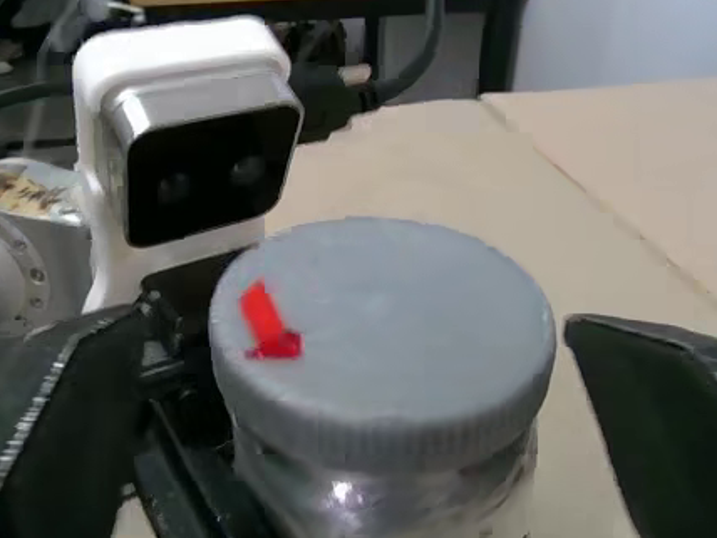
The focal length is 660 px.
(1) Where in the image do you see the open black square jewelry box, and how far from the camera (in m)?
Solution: not in the image
(2) Say how far the lid at 376,331 is from the spot at 14,280. Answer in m.
Solution: approx. 0.171 m
